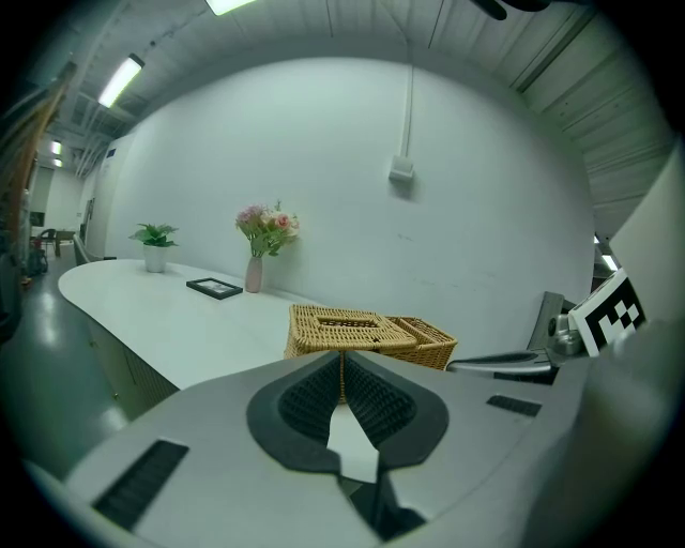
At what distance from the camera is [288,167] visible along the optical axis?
62.9cm

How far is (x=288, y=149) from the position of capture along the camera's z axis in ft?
2.04

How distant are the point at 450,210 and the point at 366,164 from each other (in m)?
0.41

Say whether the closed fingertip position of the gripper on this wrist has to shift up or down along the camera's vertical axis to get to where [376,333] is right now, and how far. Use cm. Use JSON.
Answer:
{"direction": "down", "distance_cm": 3.5}

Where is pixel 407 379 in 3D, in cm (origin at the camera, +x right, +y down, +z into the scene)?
(3.1, 5.1, 6.7)

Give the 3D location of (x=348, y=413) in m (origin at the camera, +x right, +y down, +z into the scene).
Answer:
(0.009, 0.191, 0.179)

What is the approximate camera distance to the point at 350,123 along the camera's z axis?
59.5 centimetres

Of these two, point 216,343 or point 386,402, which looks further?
point 216,343

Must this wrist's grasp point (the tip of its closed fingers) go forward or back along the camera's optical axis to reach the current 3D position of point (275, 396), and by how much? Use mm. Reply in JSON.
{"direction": "back", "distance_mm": 57}

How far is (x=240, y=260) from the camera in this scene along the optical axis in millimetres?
672

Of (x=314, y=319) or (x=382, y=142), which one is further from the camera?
(x=382, y=142)

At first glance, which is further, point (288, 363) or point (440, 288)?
point (440, 288)

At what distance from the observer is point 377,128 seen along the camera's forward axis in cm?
58.8

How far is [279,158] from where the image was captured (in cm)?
62.8

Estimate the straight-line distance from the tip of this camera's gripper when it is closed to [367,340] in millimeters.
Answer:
96

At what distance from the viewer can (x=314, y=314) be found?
10.05 inches

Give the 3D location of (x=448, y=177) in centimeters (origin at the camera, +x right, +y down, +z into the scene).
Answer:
(47.8, -42.9, 58.5)

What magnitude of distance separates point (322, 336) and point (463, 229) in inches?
29.13

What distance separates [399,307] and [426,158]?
66.8cm

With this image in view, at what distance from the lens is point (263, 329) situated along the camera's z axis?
0.34 metres

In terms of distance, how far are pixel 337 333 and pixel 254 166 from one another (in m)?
0.84

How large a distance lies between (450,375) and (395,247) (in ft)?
1.97

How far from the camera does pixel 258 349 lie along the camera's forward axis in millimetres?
270

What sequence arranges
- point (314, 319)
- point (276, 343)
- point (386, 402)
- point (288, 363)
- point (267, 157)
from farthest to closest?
point (267, 157) > point (276, 343) > point (314, 319) > point (288, 363) > point (386, 402)

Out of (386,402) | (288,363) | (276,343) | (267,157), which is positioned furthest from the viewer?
(267,157)

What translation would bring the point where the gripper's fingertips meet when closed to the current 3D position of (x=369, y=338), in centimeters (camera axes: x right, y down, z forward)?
(2.9, 3.3, 9.3)

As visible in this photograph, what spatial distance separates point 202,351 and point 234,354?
0.06 meters
